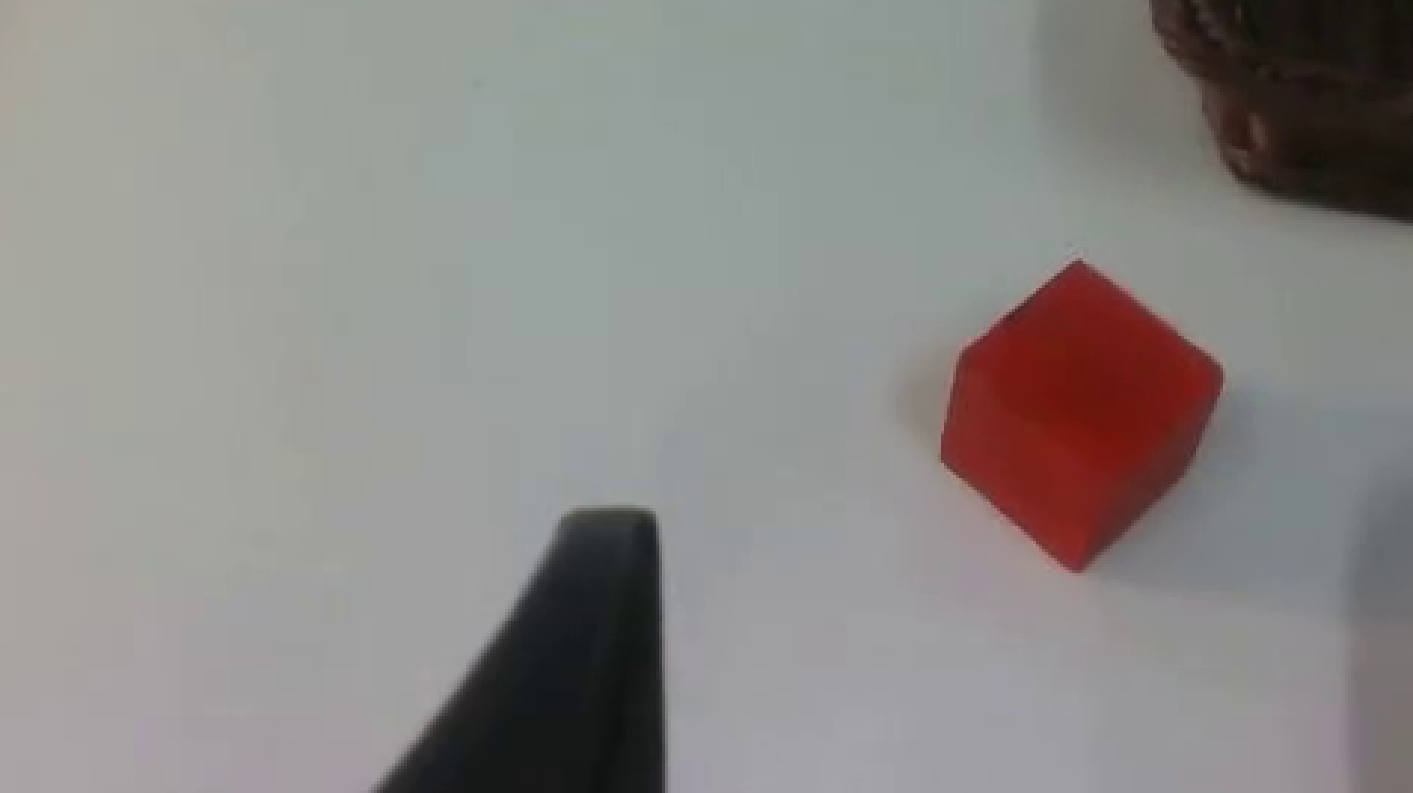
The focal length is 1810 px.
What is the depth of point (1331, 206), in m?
0.556
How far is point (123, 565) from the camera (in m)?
0.469
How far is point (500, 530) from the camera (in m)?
0.478
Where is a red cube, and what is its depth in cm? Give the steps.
Pixel: (1082, 402)
Edges: (995, 503), (1154, 318)
Size in the image = sqrt((1154 - 995)**2 + (503 - 318)**2) = 244 px
True size ~ 6.4 cm
Distance = focal length * true size / size in the image = 1810 * 6.4 / 244 = 47.5 cm
